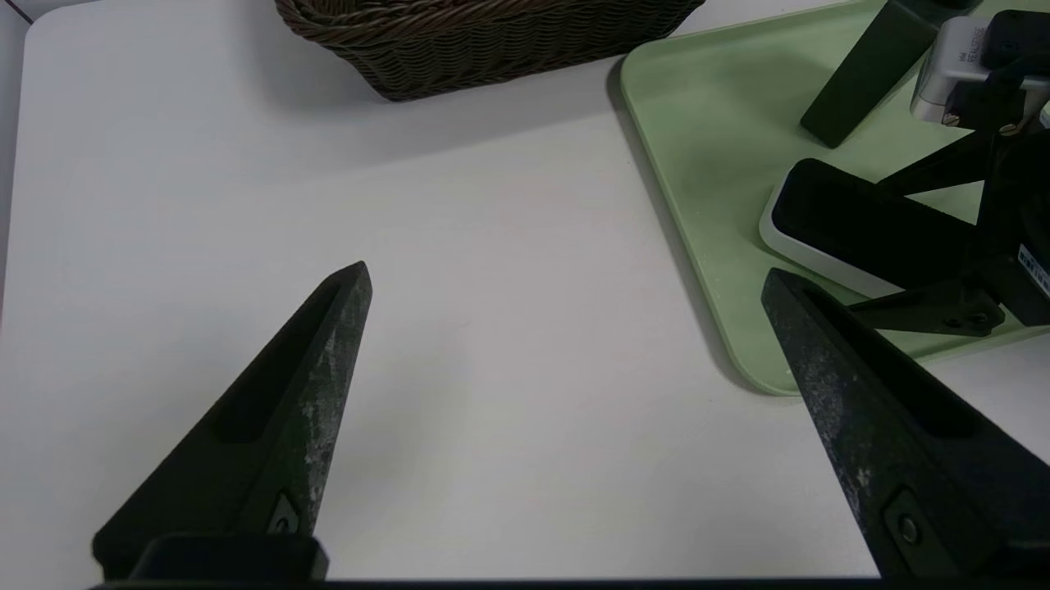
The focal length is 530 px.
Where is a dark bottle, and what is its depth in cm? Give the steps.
Pixel: (862, 77)
Endpoints: (862, 33), (905, 76)
Apparent span = √((905 − 862)² + (76 − 33)²) = 61 px
True span ≈ 3.4 cm
Depth = focal length × true span / apparent span = 530 × 3.4 / 61 = 29.5 cm
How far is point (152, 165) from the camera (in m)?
0.369
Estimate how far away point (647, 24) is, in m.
0.367
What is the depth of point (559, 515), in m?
0.286
